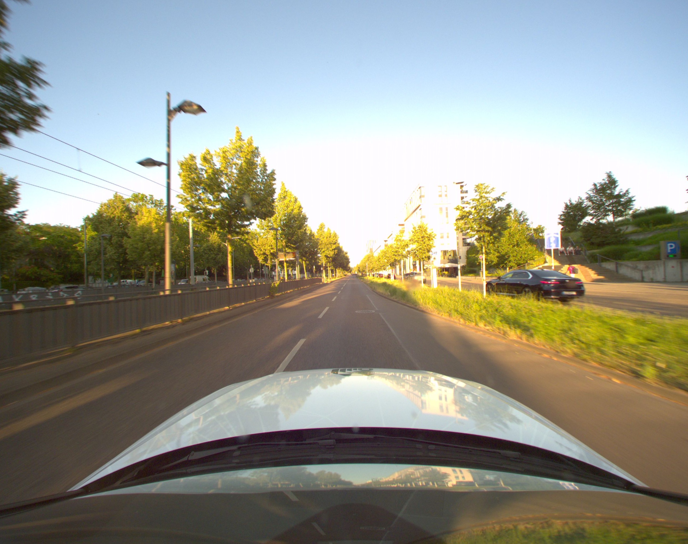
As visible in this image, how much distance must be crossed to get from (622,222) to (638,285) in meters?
24.1

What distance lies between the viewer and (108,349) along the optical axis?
4.96 metres

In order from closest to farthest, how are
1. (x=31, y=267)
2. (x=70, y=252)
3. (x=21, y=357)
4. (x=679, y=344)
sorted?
(x=21, y=357)
(x=679, y=344)
(x=31, y=267)
(x=70, y=252)

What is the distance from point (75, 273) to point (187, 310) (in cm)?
5515

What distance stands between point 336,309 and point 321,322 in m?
2.99

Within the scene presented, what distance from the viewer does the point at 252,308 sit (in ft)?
36.0

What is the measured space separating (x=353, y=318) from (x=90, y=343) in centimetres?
638

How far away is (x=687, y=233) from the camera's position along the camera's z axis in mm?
20511

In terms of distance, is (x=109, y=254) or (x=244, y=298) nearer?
(x=244, y=298)

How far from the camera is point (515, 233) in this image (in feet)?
98.9

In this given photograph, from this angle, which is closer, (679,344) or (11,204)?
(679,344)

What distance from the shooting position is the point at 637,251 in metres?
21.5

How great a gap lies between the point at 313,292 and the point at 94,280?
43586mm

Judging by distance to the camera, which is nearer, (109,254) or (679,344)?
(679,344)

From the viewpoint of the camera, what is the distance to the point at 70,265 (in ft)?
136

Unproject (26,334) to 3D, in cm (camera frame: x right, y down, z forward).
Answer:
(-488, 95, 390)

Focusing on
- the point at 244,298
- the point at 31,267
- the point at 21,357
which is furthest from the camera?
the point at 31,267

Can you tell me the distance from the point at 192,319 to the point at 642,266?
101 feet

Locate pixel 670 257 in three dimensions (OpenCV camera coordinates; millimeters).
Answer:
(23477, -914, 18786)

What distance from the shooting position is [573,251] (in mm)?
28696

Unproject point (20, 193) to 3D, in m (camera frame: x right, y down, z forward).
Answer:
(-15.86, -3.65, 12.42)

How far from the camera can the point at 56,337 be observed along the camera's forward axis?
14.2 feet

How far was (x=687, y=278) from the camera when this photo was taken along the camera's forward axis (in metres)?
18.8
